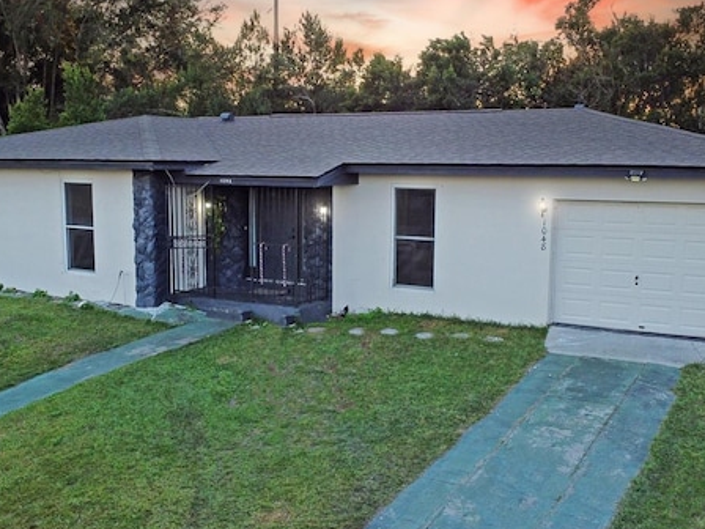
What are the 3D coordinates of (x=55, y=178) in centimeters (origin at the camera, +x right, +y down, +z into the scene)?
(-530, -153, 1216)

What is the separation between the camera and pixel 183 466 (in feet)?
18.0

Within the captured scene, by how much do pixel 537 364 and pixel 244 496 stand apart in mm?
4400

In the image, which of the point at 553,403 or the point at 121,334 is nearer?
the point at 553,403

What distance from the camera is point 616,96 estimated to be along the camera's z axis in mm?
25621

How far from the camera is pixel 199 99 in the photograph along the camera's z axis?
26.3 metres

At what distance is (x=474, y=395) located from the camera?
23.1ft

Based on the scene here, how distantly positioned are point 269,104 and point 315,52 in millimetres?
3918

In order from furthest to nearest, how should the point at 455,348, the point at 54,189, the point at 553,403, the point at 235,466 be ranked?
the point at 54,189 > the point at 455,348 > the point at 553,403 > the point at 235,466

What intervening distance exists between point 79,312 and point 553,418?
26.1 ft

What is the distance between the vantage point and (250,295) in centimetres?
1170

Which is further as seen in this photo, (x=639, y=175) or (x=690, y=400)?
(x=639, y=175)

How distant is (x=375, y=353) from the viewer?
8682 mm

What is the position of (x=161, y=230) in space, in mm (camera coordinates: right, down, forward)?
(-3210, -569, 11403)

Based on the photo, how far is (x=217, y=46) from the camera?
30136 mm

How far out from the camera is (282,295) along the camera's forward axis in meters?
11.7

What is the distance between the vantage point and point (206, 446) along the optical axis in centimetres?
588

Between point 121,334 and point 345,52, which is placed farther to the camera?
point 345,52

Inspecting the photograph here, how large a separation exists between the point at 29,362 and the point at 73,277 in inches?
157

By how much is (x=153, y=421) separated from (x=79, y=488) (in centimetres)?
135

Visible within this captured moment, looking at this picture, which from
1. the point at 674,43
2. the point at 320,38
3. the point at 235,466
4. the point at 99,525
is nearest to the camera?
the point at 99,525

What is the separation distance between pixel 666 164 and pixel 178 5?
2869 centimetres

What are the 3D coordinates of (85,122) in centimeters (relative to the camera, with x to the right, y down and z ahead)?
(-833, -445, 2122)
